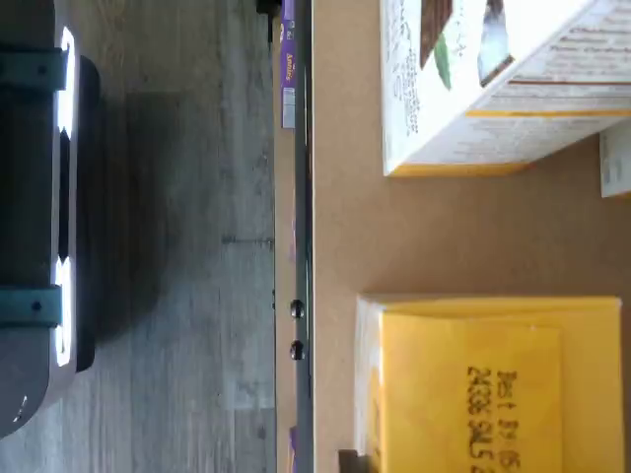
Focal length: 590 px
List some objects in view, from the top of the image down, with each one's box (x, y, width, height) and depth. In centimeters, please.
purple box: [280, 0, 16, 129], 71.4 cm
white cardboard box: [381, 0, 250, 175], 14.1 cm

